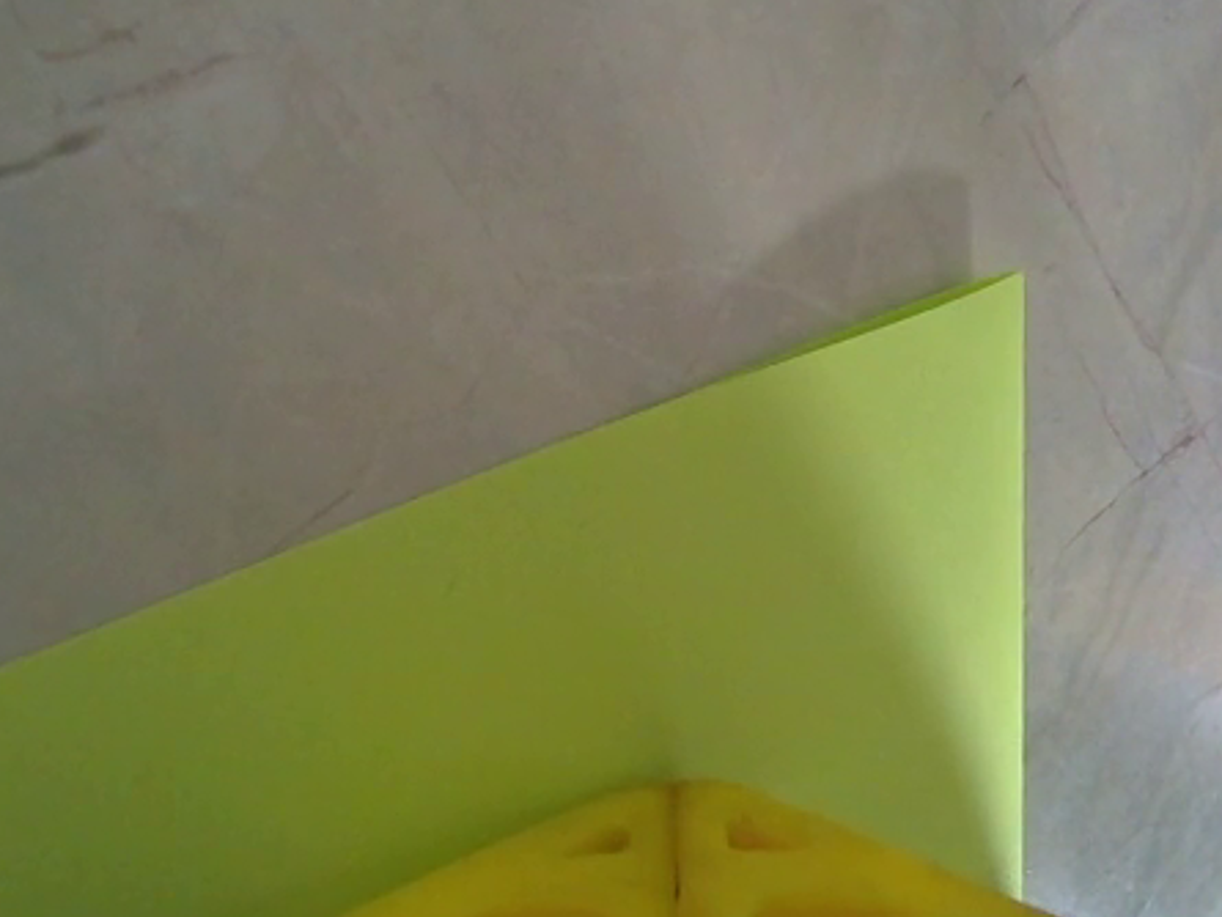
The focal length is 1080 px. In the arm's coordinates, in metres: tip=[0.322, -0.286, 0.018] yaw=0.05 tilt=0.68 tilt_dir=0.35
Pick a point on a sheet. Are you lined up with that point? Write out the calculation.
Sheet: at (627, 624)
Where the gripper would land, going straight down: (665, 835)
Offset right in the picture ≈ -0.004 m
Offset up in the picture ≈ 0.022 m
Picture right, in the arm's axes = (cos(yaw), sin(yaw)) = (cos(0.05), sin(0.05)) = (0.999, 0.050)
Picture up, in the arm's axes = (-sin(yaw), cos(yaw)) = (-0.050, 0.999)
Move = offset right × picture right + offset up × picture up = -0.004 × (0.999, 0.050) + 0.022 × (-0.050, 0.999) = (-0.005, 0.022) m
Target = tip + move = (0.322, -0.286) + (-0.005, 0.022) = (0.317, -0.264) m
Length of the move = √((-0.005)² + 0.022²) = 0.023 m
Lined up (within 0.02 m)? 0.023 ≥ 0.02, so no
